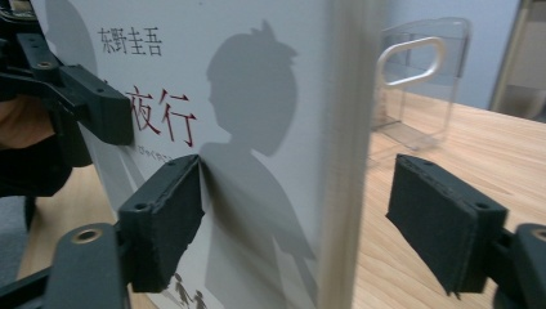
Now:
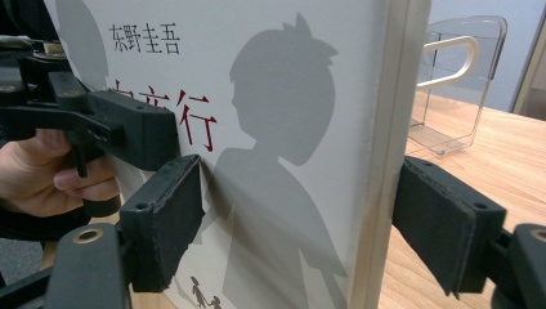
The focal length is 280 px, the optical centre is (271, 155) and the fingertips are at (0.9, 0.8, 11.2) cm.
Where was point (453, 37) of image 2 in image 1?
[423, 38]
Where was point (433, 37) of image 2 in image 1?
[406, 38]
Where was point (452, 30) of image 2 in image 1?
[423, 30]
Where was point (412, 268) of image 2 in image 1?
[384, 259]
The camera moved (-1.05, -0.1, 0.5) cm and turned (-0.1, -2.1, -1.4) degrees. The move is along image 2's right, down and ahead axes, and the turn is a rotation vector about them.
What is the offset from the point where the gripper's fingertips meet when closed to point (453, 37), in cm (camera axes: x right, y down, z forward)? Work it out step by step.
Same point in image 1: (423, 38)
Lens distortion: small, but the shift is too small to rely on once the turn is undone
Estimated depth ≈ 26.5 cm
Right of the camera ≈ 17.4 cm
Down from the camera ≈ -11.2 cm
From the fingertips = (right, down, depth) - fingertips = (17.4, -11.2, 26.5) - (0.9, 0.8, 11.2) = (16.5, -12.0, 15.3) cm
Between the fingers? no
